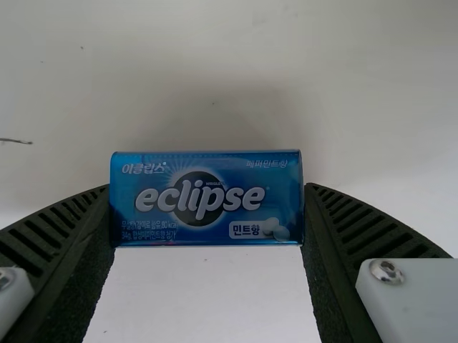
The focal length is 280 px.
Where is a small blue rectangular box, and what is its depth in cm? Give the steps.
Position in the image: (195, 198)
Edges: (109, 199), (302, 197)
Apparent span = √((302 − 109)² + (199 − 197)²) = 193 px
Physical span ≈ 7.3 cm
Depth = focal length × physical span / apparent span = 280 × 7.3 / 193 = 10.6 cm
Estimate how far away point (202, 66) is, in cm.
12.9
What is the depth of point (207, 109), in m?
0.13
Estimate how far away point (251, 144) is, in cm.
13.4
